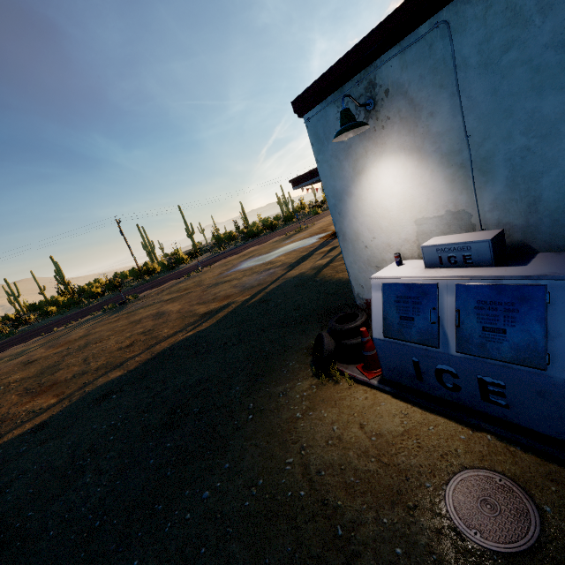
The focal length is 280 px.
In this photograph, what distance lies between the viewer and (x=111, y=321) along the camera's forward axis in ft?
56.6

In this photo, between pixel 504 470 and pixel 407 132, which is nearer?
pixel 504 470

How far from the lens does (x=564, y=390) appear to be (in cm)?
235

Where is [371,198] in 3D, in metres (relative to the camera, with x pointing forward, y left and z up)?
(4.12, -1.29, 1.23)

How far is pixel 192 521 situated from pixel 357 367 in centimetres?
292

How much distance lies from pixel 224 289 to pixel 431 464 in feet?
43.5

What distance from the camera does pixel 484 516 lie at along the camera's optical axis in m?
2.33

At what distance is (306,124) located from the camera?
4.50 metres

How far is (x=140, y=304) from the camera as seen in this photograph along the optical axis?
19.7 metres

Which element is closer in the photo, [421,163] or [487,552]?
[487,552]

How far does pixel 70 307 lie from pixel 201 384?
3300cm

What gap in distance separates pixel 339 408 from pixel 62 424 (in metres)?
6.99

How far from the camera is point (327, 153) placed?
14.5 feet

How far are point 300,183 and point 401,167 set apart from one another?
18.5 m

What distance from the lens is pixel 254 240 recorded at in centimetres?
3812

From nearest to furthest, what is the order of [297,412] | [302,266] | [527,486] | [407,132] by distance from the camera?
[527,486] < [407,132] < [297,412] < [302,266]

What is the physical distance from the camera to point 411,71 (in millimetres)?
3100

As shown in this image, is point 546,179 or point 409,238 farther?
point 409,238

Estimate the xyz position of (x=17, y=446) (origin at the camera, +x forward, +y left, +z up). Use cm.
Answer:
(657, 617, -381)

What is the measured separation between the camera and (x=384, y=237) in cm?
421

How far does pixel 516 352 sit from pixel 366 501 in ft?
6.57

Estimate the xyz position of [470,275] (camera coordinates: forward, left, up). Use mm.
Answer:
(2850, -1901, 67)

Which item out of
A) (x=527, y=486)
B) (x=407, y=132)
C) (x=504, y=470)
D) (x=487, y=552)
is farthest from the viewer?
(x=407, y=132)
